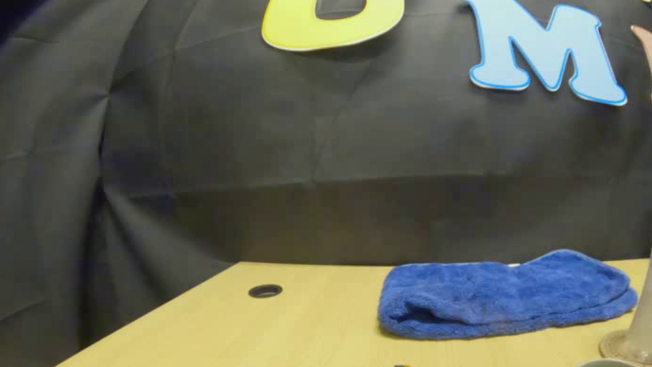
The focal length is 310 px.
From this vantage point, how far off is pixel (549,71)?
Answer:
0.459 m
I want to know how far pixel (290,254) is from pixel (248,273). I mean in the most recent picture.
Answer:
0.103 m
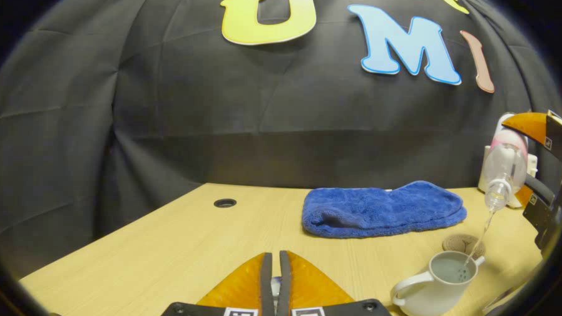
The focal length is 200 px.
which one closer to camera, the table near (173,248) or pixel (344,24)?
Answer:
The table near (173,248)
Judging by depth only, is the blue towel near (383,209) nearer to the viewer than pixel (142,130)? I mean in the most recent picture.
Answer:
Yes
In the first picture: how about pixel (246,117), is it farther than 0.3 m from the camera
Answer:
Yes
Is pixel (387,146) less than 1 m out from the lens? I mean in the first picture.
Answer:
Yes
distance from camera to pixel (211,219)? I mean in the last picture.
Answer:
0.385 m
